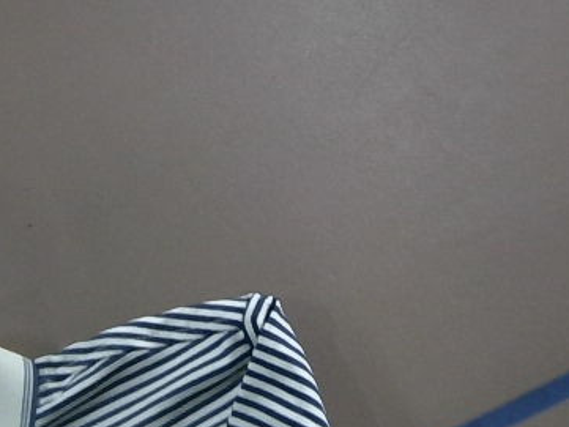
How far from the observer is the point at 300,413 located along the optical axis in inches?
12.45

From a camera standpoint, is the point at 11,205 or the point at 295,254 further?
the point at 11,205

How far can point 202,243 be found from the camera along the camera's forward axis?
370mm

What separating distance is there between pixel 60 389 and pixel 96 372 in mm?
22

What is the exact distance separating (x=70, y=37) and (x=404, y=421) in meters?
0.280

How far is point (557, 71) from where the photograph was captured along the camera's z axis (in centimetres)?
36.6

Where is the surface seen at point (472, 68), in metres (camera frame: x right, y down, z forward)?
(0.097, -0.075, 0.374)

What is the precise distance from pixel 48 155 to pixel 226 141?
100 millimetres

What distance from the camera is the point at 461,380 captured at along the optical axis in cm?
32.7

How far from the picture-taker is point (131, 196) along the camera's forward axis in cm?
38.4

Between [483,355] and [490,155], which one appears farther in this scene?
[490,155]

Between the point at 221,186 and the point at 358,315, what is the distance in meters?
0.098

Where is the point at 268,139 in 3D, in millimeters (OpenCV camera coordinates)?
(-8, -39, 381)

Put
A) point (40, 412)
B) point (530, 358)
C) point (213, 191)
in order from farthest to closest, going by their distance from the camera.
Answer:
1. point (213, 191)
2. point (40, 412)
3. point (530, 358)

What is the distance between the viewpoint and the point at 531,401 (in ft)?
1.048

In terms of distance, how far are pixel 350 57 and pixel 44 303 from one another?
8.04 inches

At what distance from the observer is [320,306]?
1.147 ft

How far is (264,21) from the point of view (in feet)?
1.324

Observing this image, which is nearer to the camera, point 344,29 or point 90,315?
point 90,315

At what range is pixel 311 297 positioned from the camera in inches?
13.84

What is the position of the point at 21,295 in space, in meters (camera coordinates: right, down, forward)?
(-0.136, 0.042, 0.377)

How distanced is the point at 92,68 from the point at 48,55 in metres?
0.030

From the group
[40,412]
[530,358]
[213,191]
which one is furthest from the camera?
[213,191]
